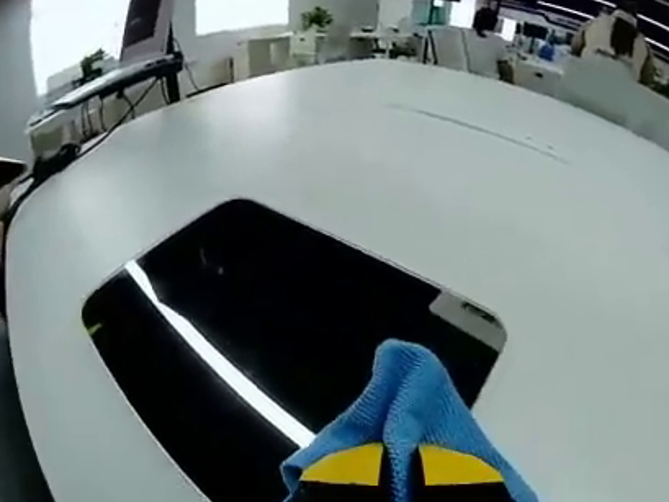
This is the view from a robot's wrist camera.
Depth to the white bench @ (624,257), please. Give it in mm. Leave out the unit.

217

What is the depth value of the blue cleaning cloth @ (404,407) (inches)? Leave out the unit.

4.3

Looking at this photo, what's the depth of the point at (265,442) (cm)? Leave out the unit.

12.2

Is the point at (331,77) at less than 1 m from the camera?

yes

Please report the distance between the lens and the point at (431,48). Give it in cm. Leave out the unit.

209.9

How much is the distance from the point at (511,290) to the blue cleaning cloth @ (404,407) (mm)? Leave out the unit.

121

